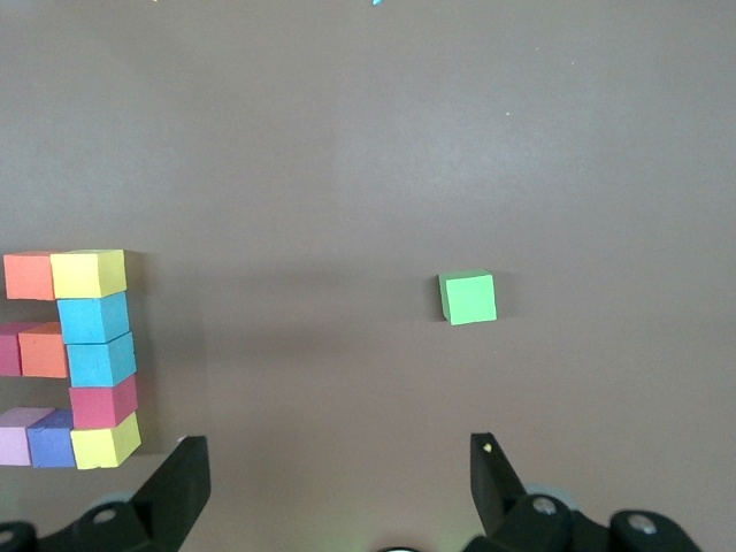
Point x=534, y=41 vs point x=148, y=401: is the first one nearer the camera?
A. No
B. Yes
B

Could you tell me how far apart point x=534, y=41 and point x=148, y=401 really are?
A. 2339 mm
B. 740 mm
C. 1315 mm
B

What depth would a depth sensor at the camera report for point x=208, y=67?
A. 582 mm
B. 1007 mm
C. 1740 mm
A

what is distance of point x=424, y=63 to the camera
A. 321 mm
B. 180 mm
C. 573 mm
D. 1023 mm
C

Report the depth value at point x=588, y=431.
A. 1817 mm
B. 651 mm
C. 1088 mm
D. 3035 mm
B

